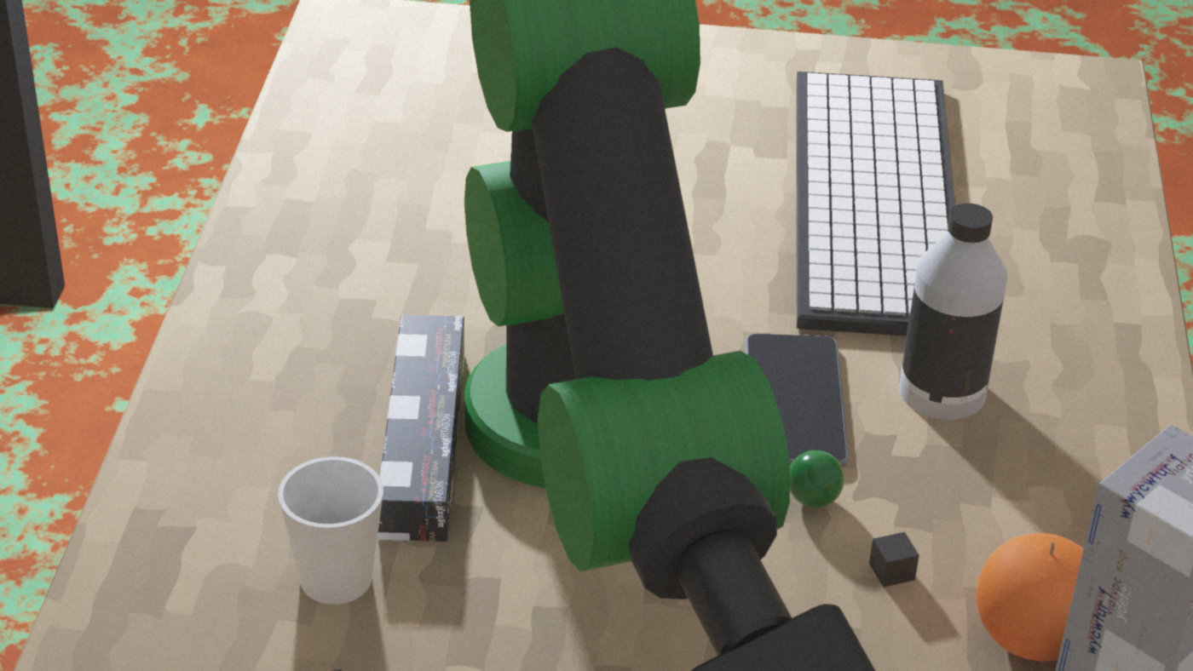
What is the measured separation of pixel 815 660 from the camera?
1172 mm

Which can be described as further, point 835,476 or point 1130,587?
point 835,476

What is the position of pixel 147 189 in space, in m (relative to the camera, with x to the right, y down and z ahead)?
(-0.584, -0.190, 2.887)

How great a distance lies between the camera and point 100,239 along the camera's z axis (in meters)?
2.798

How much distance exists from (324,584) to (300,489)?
64mm

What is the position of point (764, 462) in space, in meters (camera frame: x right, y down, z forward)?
(0.094, 0.071, 1.243)

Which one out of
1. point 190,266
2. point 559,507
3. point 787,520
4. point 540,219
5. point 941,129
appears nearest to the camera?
point 559,507

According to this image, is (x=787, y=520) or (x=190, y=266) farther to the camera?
(x=190, y=266)

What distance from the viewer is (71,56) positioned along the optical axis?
10.293ft

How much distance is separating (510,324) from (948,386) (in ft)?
1.109

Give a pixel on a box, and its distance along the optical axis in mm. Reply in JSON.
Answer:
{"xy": [422, 428], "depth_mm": 1543}

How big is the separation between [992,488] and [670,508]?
0.424m

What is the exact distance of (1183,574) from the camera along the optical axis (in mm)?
1260

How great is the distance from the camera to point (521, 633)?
1.444 metres

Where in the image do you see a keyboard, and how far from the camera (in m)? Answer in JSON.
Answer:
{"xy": [867, 197], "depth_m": 1.816}

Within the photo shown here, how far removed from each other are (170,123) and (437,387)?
60.69 inches

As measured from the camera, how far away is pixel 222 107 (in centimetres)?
304.5

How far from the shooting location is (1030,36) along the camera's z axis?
325.9cm

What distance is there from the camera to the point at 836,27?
3.262 m
